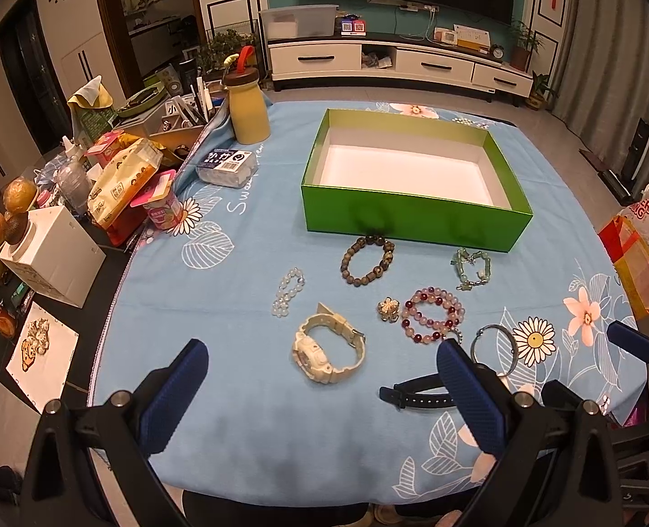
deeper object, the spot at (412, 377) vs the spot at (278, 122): the spot at (278, 122)
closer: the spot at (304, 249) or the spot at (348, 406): the spot at (348, 406)
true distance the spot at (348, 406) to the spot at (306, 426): 1.7 inches
